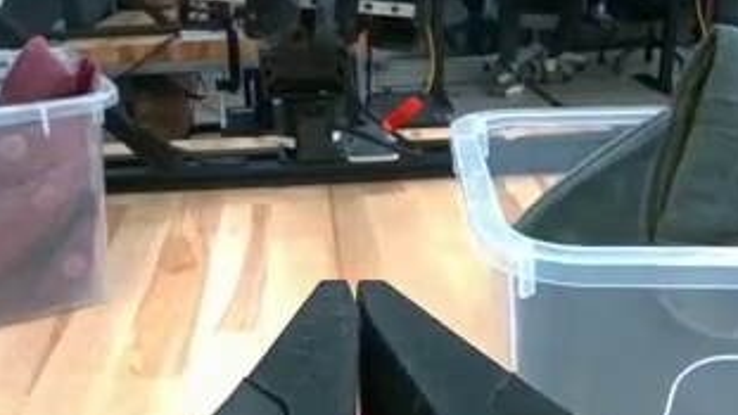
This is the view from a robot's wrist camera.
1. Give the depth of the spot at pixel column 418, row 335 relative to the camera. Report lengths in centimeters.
It's 9 cm away.
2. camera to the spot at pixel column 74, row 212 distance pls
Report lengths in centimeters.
49 cm from the camera.
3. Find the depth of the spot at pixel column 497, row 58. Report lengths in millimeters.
It's 5210 mm away.
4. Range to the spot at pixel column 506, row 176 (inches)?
The depth is 16 in.
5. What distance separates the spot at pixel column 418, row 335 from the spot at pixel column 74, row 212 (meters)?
approx 0.45 m
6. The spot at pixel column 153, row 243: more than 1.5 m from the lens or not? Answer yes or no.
No
